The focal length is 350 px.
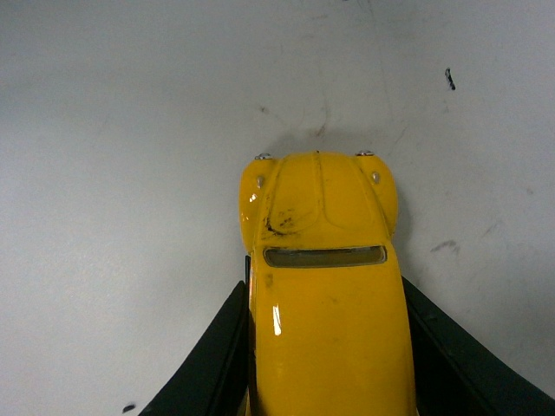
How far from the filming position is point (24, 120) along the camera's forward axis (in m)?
0.135

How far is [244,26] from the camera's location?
14.4cm

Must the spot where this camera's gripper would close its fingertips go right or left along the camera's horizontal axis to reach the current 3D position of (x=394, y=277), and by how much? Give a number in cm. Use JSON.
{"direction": "right", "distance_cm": 2.0}

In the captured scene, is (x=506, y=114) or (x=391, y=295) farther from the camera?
(x=506, y=114)

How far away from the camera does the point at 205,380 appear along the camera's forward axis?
0.064m

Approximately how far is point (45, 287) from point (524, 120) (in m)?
0.182

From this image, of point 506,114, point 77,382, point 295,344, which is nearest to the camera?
point 295,344

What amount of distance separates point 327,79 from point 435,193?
6.0 centimetres

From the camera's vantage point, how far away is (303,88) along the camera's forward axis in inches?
5.29

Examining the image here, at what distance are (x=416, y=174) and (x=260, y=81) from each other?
69 mm

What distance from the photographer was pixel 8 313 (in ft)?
0.373

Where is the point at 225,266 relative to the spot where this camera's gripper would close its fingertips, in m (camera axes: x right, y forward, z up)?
(-0.025, 0.013, 0.005)

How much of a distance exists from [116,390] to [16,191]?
3.21 inches

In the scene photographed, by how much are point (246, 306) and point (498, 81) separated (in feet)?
0.425

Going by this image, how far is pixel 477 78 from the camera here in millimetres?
135

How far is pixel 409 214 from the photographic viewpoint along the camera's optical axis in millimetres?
118

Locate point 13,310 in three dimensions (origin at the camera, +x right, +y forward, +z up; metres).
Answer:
(-0.088, 0.114, -0.033)

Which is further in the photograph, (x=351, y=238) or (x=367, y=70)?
(x=367, y=70)

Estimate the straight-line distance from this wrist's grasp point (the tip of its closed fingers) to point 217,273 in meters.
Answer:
0.030

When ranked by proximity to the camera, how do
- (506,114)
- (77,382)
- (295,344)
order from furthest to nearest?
(506,114), (77,382), (295,344)

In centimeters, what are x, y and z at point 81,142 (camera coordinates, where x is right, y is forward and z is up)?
(-7.5, 13.1, 2.7)

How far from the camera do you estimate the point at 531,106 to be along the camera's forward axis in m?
0.131

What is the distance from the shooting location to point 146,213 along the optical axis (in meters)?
0.121

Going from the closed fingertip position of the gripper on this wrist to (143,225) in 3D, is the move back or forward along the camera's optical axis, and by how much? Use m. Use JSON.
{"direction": "forward", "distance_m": 0.019}

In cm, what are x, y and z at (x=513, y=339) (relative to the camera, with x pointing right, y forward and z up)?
(7.3, 10.6, -3.9)

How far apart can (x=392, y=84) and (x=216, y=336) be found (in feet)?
0.373

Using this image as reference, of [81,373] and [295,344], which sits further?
[81,373]
